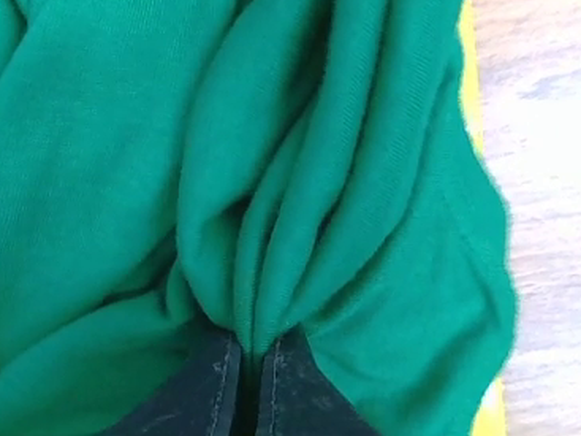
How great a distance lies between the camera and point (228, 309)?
131 millimetres

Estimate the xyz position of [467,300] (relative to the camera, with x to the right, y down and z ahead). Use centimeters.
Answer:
(4.7, 2.2, 16.5)

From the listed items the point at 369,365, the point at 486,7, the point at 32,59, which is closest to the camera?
the point at 32,59

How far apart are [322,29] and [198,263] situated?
5.8 centimetres

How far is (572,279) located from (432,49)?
16.8 cm

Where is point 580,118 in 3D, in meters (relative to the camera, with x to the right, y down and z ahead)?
(0.118, -0.040, 0.255)

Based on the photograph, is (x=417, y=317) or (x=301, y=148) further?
(x=417, y=317)

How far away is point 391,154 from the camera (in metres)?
0.133

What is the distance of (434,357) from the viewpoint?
163 mm

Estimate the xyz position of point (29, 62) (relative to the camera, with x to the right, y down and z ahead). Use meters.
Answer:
(-0.055, -0.033, 0.133)

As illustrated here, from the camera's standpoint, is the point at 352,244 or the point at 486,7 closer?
the point at 352,244

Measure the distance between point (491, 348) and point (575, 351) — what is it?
123 mm

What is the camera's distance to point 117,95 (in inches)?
5.40

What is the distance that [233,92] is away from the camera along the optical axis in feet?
0.438

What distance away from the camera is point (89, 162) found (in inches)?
5.41

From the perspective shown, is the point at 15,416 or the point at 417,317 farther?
the point at 417,317

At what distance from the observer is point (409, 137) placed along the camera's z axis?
13.4 cm

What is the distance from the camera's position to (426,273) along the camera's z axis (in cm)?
15.6

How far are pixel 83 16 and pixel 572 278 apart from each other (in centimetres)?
21.8

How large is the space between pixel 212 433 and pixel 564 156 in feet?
0.734

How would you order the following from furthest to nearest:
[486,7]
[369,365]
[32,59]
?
[486,7], [369,365], [32,59]

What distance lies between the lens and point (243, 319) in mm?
126
